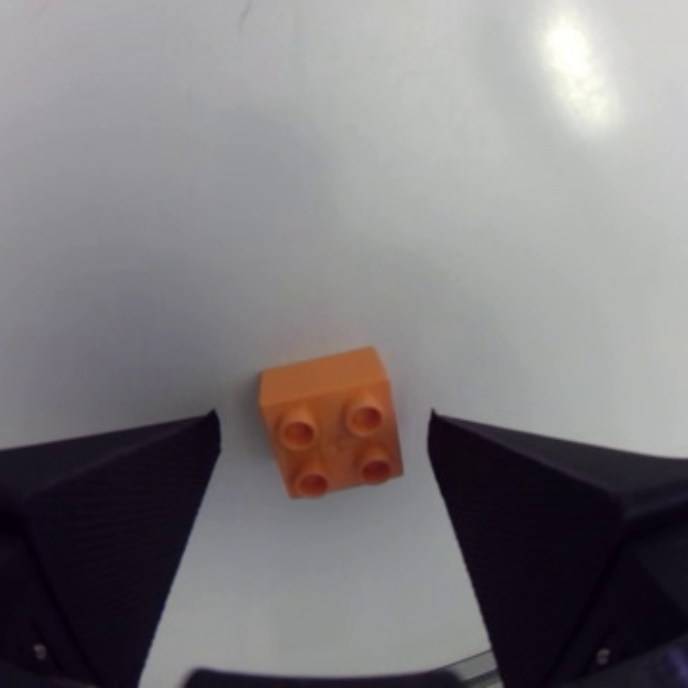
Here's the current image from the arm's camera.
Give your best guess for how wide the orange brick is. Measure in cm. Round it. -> 3
